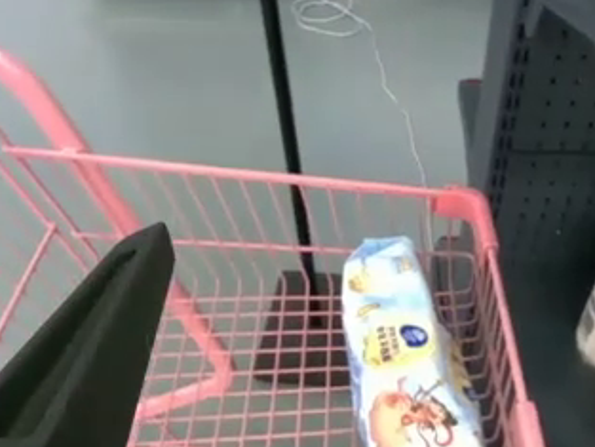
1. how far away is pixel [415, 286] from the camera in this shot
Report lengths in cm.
approximately 48.7 cm
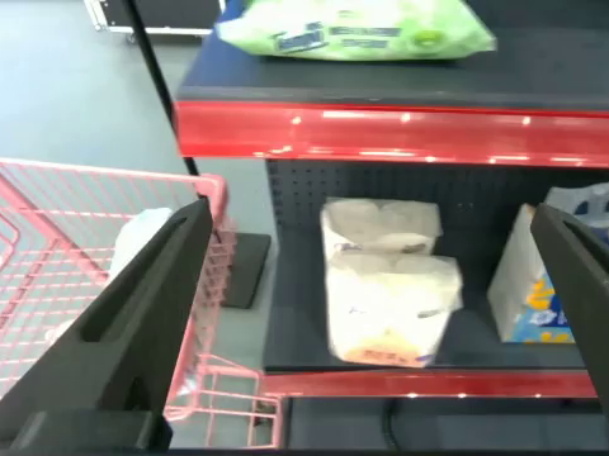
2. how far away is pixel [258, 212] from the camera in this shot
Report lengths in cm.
approximately 146.9 cm
